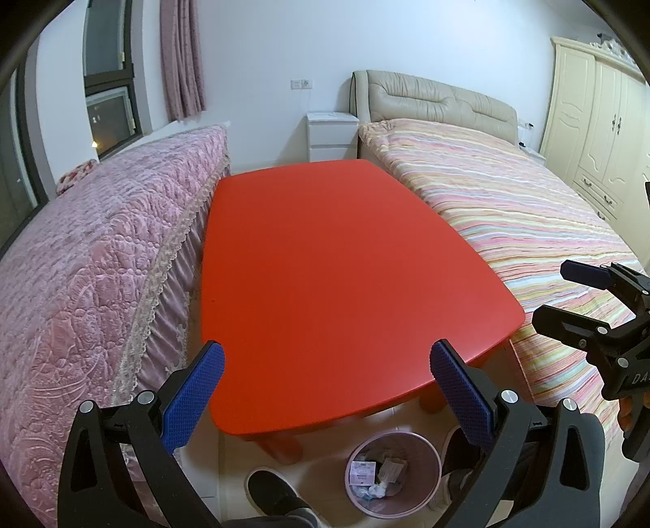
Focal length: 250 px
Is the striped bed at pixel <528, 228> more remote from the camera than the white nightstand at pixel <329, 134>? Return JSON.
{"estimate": false}
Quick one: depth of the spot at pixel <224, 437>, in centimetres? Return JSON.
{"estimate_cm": 58.5}
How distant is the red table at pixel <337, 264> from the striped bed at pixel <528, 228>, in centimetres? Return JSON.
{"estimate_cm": 73.3}
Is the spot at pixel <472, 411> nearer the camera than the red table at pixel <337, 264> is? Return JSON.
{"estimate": true}
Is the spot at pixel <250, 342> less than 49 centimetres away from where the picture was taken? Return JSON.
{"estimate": true}
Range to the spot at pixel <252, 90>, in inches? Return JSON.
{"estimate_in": 59.4}
